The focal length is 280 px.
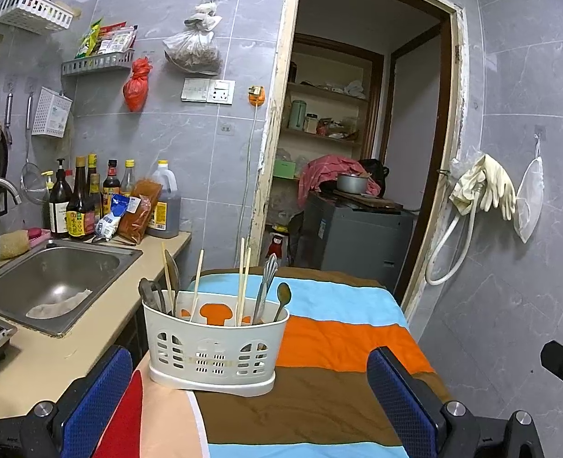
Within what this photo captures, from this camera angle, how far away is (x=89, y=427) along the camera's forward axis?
0.055 meters

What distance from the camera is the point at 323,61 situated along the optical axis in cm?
208.0

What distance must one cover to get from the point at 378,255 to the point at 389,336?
962 millimetres

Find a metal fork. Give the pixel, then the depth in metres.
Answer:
[267, 279], 0.375 metres

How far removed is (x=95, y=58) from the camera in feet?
2.200

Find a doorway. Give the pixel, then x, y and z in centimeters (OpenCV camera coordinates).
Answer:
[351,187], at (42.3, -25.7, 167.3)

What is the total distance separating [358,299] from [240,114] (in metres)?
0.674

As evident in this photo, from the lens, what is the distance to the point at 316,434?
0.962ft

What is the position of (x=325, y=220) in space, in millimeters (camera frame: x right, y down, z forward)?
(227, -44, 1466)

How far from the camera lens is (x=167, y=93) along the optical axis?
842 mm

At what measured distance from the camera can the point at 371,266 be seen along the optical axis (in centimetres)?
148.7

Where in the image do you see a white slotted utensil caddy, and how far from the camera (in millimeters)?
(211, 353), 316 millimeters

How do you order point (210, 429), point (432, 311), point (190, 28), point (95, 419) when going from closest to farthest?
point (95, 419) → point (210, 429) → point (190, 28) → point (432, 311)

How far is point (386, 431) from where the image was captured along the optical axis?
304mm

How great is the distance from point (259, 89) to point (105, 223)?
2.158ft

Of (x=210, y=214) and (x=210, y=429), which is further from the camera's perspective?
(x=210, y=214)

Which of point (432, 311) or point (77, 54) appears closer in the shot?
point (77, 54)

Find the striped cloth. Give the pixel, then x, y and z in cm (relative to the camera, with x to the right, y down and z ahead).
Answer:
(314, 449), at (4.9, 26.3, 26.7)

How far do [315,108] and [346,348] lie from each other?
6.877 ft

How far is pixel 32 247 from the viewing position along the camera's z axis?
1.995ft

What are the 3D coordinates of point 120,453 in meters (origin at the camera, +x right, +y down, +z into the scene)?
(-0.169, 0.237, 0.196)

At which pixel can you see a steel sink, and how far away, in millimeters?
(56, 277), 664 millimeters
